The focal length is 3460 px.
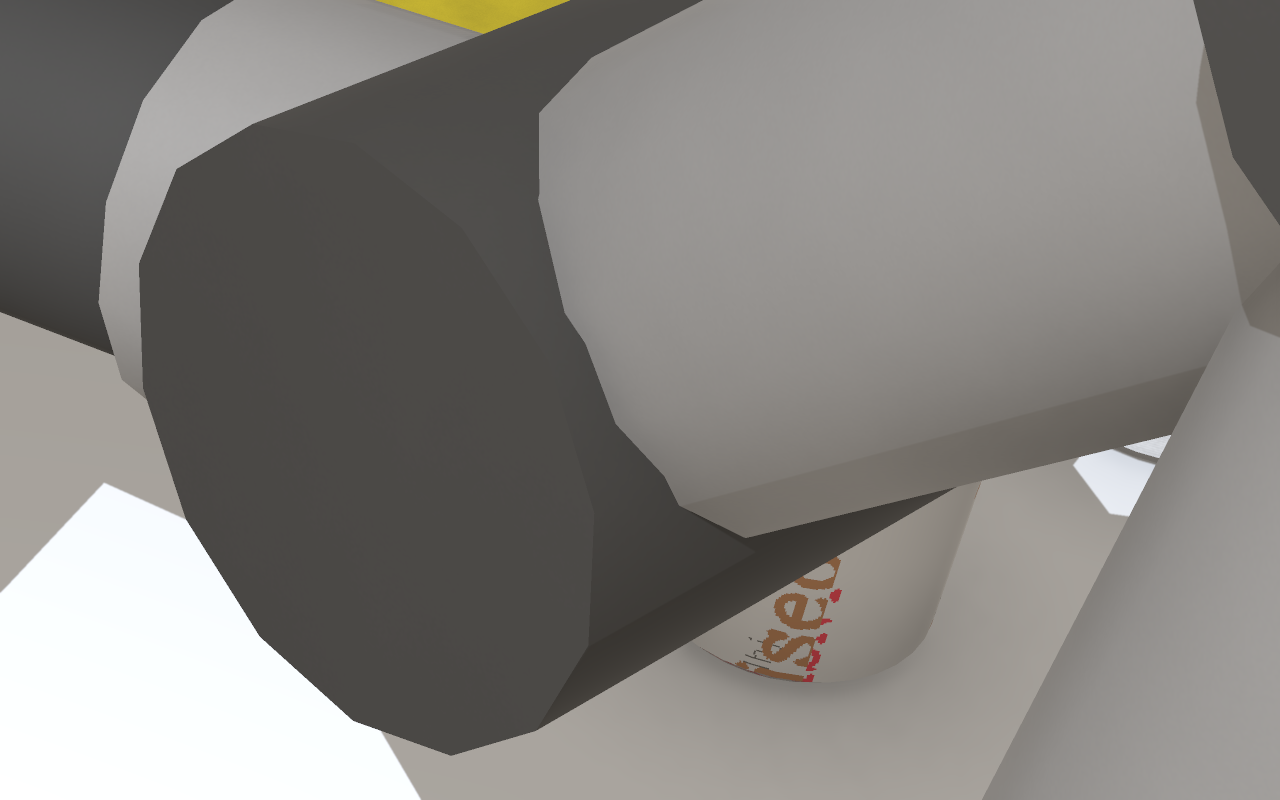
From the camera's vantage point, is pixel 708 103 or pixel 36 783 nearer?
pixel 708 103

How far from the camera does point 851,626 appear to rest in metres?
0.712

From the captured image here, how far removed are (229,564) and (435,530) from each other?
0.175ft

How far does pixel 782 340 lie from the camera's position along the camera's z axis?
0.433 metres

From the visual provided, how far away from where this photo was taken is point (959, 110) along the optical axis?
1.277 feet

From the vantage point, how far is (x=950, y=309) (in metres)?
0.403

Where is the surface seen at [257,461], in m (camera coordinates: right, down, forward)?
(-0.058, 0.009, 0.522)

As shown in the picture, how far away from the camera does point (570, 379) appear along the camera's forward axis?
468 millimetres

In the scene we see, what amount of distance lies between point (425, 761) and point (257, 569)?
16.4 cm

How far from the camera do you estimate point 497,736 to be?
0.504 metres

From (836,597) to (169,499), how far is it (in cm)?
14.4

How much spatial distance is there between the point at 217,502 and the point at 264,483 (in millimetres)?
14

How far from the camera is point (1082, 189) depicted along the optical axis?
1.230 feet

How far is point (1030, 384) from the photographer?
1.335 feet

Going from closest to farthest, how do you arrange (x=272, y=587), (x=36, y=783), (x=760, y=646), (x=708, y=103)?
(x=708, y=103) → (x=272, y=587) → (x=36, y=783) → (x=760, y=646)

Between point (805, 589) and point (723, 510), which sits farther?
point (805, 589)

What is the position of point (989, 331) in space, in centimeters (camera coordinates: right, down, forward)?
(4.1, -0.8, 40.2)

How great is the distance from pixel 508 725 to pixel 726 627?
0.714 ft

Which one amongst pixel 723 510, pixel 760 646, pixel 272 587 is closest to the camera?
pixel 723 510

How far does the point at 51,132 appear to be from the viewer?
548 mm

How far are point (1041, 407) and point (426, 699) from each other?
137 mm

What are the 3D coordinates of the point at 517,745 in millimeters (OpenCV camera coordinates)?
(-25, 70, 698)
